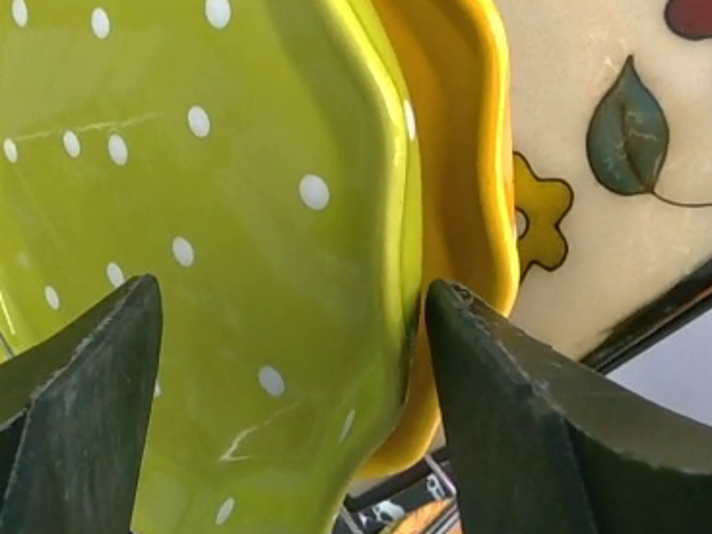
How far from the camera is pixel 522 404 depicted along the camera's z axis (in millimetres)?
91

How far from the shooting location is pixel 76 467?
0.299 ft

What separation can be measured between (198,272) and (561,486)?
0.115m

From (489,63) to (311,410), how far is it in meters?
0.082

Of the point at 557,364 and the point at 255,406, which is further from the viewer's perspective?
the point at 255,406

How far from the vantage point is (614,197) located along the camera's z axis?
18.6 centimetres

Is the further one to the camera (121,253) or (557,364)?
(121,253)

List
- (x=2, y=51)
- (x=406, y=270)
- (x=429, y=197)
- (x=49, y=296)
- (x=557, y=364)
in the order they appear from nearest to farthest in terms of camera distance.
(x=557, y=364) < (x=406, y=270) < (x=429, y=197) < (x=2, y=51) < (x=49, y=296)

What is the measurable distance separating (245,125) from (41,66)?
77mm

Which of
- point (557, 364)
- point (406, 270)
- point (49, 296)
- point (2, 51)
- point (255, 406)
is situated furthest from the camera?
point (49, 296)

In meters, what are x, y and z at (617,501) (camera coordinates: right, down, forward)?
(0.021, 0.019, 0.065)

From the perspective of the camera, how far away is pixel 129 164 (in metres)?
0.181

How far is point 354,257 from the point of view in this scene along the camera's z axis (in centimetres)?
14.0

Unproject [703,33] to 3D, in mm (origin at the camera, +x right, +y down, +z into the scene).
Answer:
(77, -52, 169)

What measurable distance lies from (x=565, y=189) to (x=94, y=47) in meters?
0.122

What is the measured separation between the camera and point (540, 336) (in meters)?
0.199

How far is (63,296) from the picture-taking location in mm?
221

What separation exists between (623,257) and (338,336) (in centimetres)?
7.7

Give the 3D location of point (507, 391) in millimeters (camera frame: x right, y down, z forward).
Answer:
(19, 15, 97)

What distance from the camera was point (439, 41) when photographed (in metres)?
0.144

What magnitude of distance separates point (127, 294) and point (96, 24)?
0.079 metres

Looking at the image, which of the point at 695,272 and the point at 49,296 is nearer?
the point at 695,272

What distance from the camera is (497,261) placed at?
0.152m
